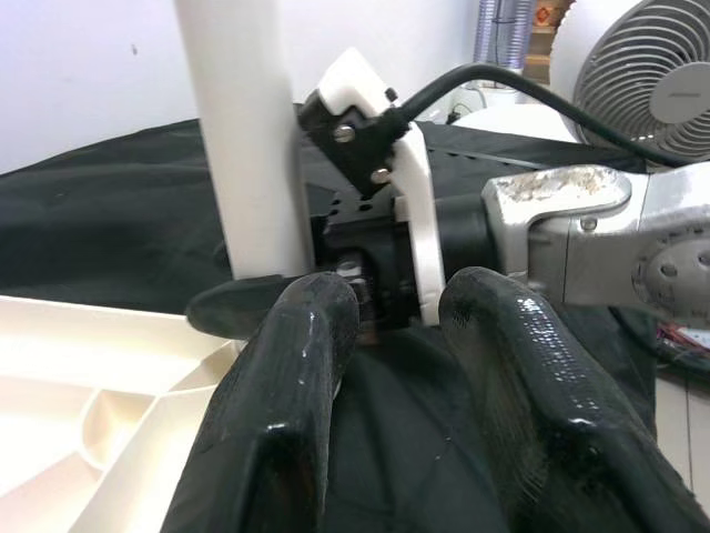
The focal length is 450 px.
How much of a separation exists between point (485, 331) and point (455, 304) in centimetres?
1.7

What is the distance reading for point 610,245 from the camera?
167mm

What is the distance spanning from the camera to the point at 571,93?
1.519 feet

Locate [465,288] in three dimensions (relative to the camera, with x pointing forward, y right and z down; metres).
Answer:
(0.089, 0.022, 0.004)

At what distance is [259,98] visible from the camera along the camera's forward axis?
5.95 inches

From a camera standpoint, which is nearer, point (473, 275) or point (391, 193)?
point (473, 275)

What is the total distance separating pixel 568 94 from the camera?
46.9 cm

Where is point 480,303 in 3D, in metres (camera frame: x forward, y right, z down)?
(0.080, 0.022, 0.006)

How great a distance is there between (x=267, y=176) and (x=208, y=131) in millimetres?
26

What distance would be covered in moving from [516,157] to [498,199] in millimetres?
387

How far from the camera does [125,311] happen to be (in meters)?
0.21

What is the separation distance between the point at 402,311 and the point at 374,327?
13 mm

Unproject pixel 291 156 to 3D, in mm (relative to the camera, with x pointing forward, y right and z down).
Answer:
(167, -24, -41)

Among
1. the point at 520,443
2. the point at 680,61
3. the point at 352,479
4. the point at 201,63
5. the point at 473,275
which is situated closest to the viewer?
the point at 520,443

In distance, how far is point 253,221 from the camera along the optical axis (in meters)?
0.17

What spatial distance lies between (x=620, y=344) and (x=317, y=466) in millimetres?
250

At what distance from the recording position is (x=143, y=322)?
8.27 inches

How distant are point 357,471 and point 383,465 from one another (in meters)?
0.01

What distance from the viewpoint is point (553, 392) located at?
0.06 metres

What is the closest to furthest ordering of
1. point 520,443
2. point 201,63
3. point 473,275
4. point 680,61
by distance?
point 520,443
point 473,275
point 201,63
point 680,61

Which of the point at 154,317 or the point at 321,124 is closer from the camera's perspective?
the point at 321,124

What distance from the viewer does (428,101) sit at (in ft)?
0.49
